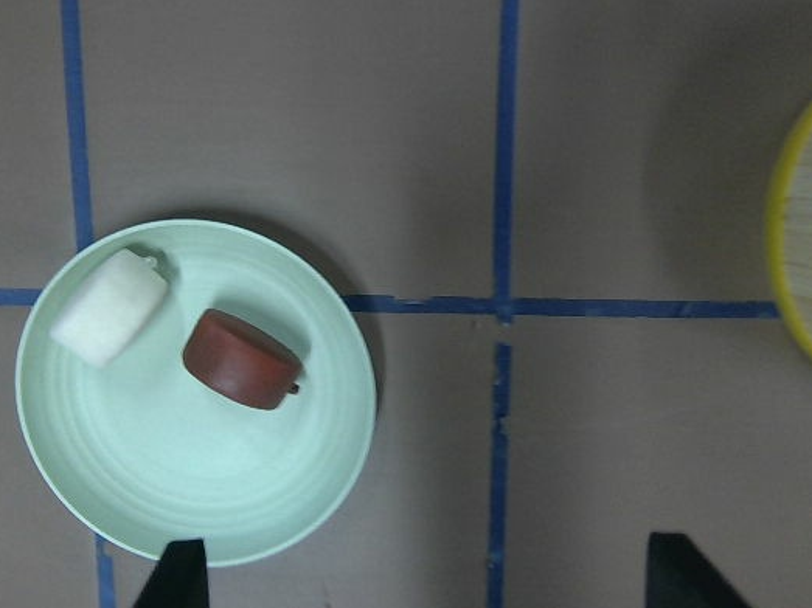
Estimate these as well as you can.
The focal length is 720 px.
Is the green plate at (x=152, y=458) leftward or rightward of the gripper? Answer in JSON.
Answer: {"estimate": "left"}
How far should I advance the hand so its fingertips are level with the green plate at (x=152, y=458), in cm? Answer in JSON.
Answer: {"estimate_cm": 26.6}
